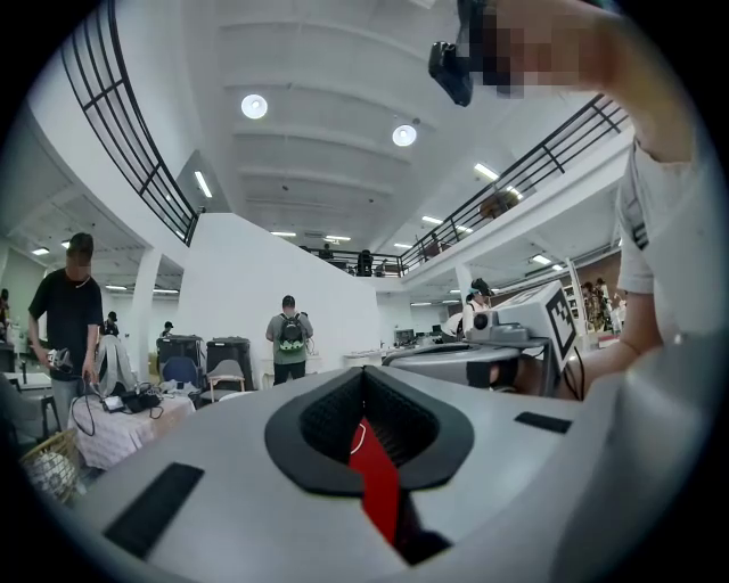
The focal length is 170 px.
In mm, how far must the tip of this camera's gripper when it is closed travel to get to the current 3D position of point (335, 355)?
2850

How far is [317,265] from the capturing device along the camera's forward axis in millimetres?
3088

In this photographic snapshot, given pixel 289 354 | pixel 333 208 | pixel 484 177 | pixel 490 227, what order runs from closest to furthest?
pixel 289 354, pixel 490 227, pixel 484 177, pixel 333 208

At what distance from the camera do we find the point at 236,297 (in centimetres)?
230.7

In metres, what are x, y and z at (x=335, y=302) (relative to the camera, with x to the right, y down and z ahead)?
(-0.524, 0.231, 3.032)

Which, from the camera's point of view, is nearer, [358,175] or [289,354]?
[289,354]

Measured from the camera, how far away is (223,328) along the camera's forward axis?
2097 mm

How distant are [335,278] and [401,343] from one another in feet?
12.37

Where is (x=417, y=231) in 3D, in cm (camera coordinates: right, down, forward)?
(193.1, -212.1, 596.7)

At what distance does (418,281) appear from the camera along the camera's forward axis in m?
4.64

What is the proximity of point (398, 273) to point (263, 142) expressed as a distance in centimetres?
507.0

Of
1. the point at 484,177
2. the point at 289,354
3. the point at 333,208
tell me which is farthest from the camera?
the point at 333,208

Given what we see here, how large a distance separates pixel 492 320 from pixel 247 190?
5866mm

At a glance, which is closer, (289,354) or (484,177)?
(289,354)

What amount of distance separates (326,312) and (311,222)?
4023mm

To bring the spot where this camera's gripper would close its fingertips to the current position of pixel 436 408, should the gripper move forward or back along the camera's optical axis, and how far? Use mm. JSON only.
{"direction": "back", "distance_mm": 50}

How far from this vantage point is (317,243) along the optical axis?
6253mm

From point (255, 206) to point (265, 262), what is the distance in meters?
3.29

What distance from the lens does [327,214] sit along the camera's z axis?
17.510 ft

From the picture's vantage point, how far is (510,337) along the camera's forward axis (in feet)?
0.38

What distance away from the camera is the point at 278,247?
2.86m

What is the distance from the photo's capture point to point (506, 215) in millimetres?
2352

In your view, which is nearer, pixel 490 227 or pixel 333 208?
pixel 490 227

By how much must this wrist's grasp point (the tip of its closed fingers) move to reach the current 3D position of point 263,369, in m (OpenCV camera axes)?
(-1.422, 1.071, 1.966)

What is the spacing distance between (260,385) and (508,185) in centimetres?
551.1

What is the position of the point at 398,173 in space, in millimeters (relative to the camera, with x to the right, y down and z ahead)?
(888, -3092, 4027)

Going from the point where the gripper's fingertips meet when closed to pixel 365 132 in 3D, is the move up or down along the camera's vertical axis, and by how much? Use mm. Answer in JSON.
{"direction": "up", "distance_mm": 3473}
